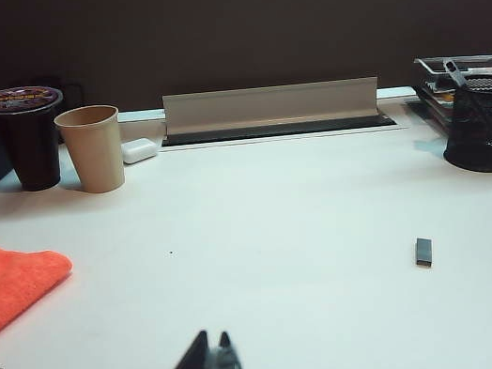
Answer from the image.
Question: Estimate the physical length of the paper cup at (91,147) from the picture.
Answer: 11.0 centimetres

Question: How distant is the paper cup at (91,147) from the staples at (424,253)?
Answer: 37.8 centimetres

